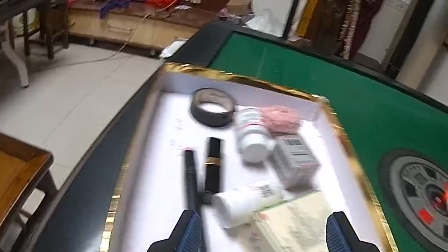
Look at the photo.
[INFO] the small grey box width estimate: 0.043 meters.
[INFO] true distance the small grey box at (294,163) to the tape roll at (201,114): 0.122 meters.
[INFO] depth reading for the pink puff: 0.336 meters.
